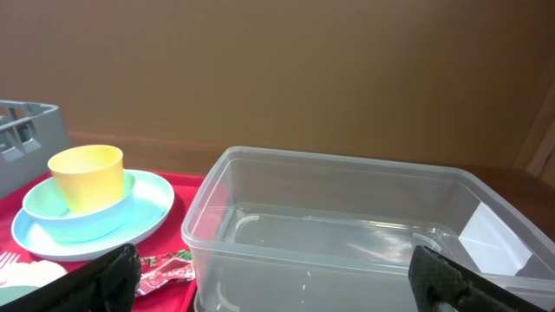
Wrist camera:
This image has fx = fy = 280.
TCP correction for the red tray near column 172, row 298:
left: 100 millimetres; down: 168 millimetres
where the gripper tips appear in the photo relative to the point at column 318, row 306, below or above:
above
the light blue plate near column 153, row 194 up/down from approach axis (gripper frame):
down: 156 millimetres
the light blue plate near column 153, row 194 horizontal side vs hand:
left
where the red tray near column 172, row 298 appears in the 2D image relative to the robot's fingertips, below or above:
below
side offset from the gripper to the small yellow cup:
left: 244 millimetres
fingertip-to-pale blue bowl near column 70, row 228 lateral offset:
left: 222 millimetres
